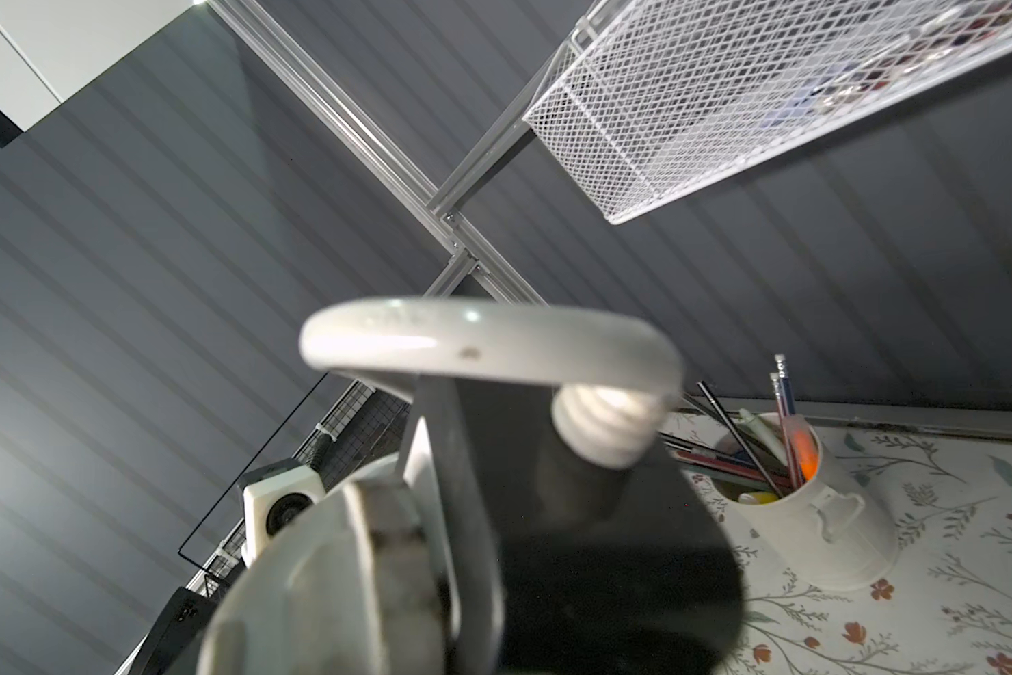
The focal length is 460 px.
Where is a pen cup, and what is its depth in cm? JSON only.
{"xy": [831, 531], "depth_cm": 36.1}
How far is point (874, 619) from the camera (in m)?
0.36
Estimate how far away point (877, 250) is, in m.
0.37
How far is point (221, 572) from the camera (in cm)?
62.0
